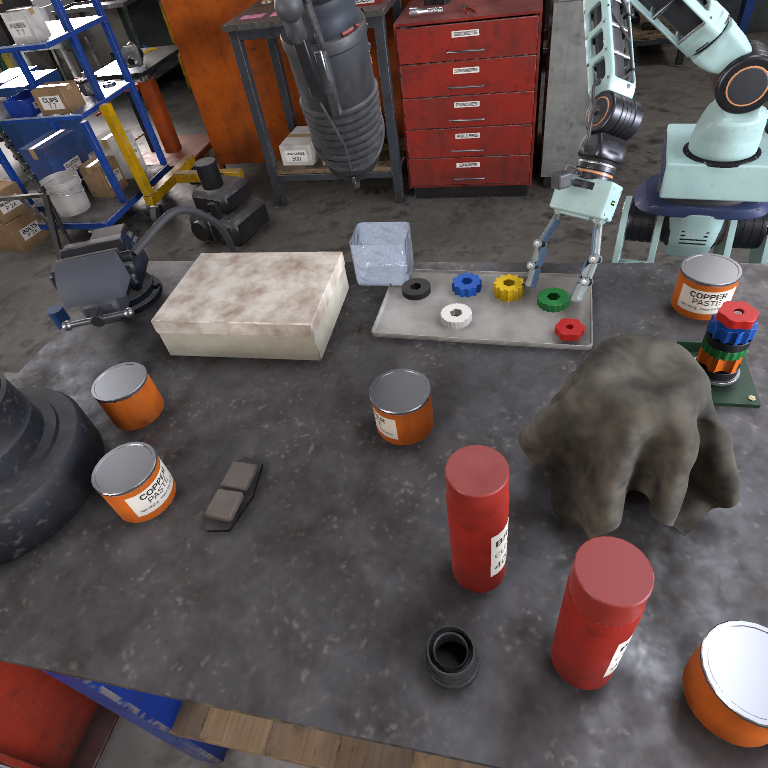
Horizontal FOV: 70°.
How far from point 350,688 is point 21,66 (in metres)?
4.342

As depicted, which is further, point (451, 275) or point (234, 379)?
point (451, 275)

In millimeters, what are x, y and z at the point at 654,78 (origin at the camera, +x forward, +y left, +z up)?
(4177, -2066, 2333)

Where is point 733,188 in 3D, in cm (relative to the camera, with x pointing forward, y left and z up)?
(116.2, -74.3, 41.5)

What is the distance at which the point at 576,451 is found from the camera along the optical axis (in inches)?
25.44

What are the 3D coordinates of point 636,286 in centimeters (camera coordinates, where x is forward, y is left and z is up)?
(102.8, -47.5, 18.3)

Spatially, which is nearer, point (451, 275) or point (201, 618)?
point (201, 618)

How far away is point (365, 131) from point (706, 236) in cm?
85.8

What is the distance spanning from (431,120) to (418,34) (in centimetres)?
40.5

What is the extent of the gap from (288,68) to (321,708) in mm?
3670

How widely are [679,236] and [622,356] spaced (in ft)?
3.069

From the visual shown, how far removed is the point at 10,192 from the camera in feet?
10.998

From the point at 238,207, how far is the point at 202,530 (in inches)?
108.44

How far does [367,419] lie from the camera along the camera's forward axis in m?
0.882

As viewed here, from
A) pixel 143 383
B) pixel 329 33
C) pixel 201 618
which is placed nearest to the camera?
pixel 201 618

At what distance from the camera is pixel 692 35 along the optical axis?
102.6 cm

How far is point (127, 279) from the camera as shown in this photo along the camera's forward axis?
3.595 ft

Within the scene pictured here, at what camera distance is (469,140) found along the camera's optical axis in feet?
9.718

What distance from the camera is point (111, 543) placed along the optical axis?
0.779 meters

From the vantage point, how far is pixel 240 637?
0.661 meters

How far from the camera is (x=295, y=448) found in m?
0.859

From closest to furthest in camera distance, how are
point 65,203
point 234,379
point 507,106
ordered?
1. point 234,379
2. point 507,106
3. point 65,203

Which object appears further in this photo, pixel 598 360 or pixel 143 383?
pixel 143 383
